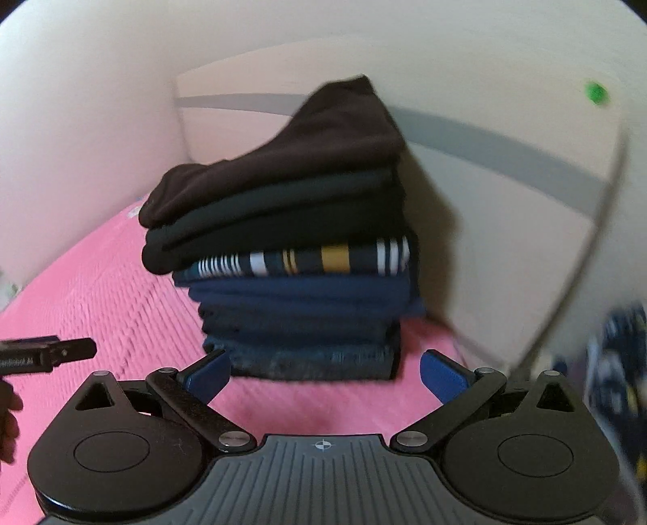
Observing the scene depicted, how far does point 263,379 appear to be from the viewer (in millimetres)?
477

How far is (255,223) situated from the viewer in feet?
0.991

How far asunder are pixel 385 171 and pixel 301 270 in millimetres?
135

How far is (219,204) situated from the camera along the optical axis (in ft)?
0.984

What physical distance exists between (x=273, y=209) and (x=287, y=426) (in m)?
0.322

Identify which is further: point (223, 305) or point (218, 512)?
point (223, 305)

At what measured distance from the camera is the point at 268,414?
43.9 cm

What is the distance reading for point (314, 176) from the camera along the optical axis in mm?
275

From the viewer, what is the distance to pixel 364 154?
0.262 metres

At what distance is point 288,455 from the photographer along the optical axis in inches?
2.20

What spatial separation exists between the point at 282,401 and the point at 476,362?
33.8cm

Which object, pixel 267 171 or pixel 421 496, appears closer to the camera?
pixel 421 496

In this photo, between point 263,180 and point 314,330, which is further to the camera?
point 314,330

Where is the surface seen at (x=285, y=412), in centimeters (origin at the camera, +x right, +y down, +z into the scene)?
(-6.7, 20.6, 43.7)

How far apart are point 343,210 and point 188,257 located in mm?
198

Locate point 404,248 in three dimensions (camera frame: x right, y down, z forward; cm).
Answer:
(7.7, -3.3, 29.6)

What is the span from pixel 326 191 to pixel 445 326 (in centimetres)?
34.5

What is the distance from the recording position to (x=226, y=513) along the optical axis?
0.130 ft

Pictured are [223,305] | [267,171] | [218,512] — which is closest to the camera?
[218,512]

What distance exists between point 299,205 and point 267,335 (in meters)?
0.200

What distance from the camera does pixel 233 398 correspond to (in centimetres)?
46.3

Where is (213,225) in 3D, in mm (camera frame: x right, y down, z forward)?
(-126, -61, 308)

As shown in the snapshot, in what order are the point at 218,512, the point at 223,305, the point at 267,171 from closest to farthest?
the point at 218,512 < the point at 267,171 < the point at 223,305
